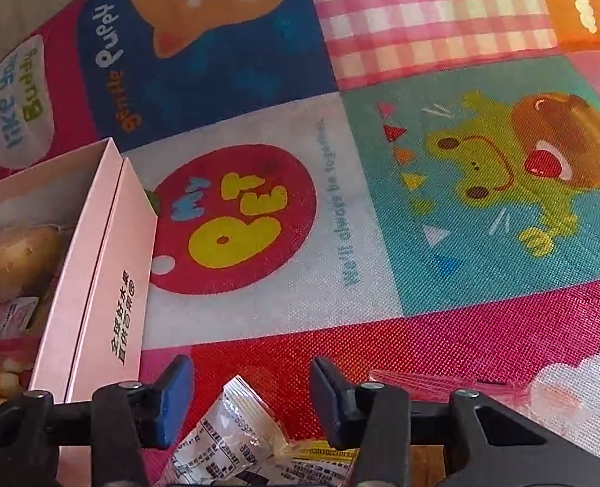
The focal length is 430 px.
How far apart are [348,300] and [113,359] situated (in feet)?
0.356

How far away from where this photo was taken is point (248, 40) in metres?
0.300

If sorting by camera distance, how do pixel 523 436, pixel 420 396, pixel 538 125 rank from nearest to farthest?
pixel 523 436
pixel 420 396
pixel 538 125

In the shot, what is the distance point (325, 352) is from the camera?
18.3 cm

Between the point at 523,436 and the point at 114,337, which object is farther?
the point at 114,337

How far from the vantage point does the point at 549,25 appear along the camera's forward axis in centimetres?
28.3

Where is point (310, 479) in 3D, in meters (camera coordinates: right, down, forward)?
(0.005, 0.077, 0.129)

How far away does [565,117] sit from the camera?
251mm

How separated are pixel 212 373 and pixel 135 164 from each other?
0.666 feet

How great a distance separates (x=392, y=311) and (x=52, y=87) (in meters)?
0.328

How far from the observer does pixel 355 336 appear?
0.613 ft

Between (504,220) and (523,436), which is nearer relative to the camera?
(523,436)

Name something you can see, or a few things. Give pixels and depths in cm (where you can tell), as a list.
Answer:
- crinkled clear sachet (238, 428)
- mat (476, 307): 18.5 cm

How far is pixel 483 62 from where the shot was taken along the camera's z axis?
0.297 metres

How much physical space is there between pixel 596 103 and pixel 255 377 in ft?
0.971

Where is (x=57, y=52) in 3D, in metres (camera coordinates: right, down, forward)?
(-0.207, -0.172, 0.311)

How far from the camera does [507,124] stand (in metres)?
0.260

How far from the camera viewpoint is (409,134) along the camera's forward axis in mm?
276
